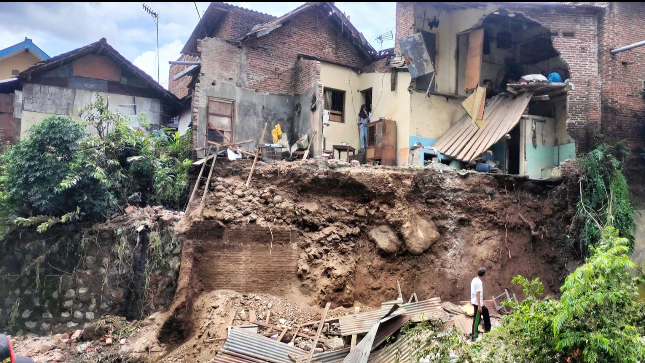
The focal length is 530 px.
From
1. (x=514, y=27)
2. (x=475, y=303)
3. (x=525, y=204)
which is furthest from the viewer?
(x=514, y=27)

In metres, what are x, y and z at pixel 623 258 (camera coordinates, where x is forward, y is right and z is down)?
(6.85, 3.92, 1.01)

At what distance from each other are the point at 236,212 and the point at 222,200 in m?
0.43

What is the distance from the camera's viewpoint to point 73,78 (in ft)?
56.5

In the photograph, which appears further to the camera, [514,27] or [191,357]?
[514,27]

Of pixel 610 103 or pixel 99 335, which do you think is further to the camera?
pixel 610 103

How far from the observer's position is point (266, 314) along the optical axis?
35.3 ft

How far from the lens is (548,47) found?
55.4 feet

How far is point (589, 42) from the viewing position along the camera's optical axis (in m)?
15.4

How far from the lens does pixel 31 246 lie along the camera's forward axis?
11883 millimetres

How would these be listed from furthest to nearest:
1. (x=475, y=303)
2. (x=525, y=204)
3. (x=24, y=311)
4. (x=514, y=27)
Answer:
(x=514, y=27) > (x=525, y=204) > (x=24, y=311) > (x=475, y=303)

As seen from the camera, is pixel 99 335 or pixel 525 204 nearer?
pixel 99 335

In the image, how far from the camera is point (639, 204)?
48.4 feet

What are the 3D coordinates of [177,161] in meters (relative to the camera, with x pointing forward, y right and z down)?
(13.87, -3.82, -0.52)

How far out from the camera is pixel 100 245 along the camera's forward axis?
1185cm

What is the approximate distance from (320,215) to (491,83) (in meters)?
8.28

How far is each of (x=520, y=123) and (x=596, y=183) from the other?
298 cm

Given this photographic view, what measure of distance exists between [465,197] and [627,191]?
15.2ft

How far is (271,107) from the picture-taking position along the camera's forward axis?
16.2 m

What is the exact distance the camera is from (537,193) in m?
14.5

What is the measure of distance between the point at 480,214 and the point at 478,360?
676cm

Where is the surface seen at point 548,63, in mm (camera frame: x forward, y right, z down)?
(16953, 7263, -3792)

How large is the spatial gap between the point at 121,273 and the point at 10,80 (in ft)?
30.5
